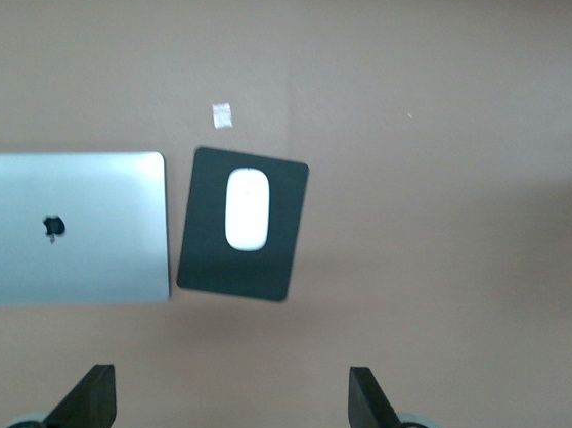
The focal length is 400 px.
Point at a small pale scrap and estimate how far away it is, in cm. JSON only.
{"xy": [221, 109], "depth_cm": 54.7}
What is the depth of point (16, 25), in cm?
52.1
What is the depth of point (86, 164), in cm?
53.9
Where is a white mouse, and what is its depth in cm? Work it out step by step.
Pixel: (249, 193)
Opposite edges: (245, 250), (249, 168)
Apparent span = sqrt((249 - 245)**2 + (250 - 168)**2) = 82 px
Real span ~ 11.8 cm
Distance from the camera = focal length * real span / apparent span = 400 * 11.8 / 82 = 57.6 cm
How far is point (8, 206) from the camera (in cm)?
54.2
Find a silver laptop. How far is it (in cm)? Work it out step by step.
Pixel: (44, 227)
Opposite edges: (51, 154), (55, 303)
Apparent span = sqrt((55 - 51)**2 + (303 - 154)**2) = 149 px
Real span ~ 21.1 cm
Distance from the camera = focal length * real span / apparent span = 400 * 21.1 / 149 = 56.6 cm
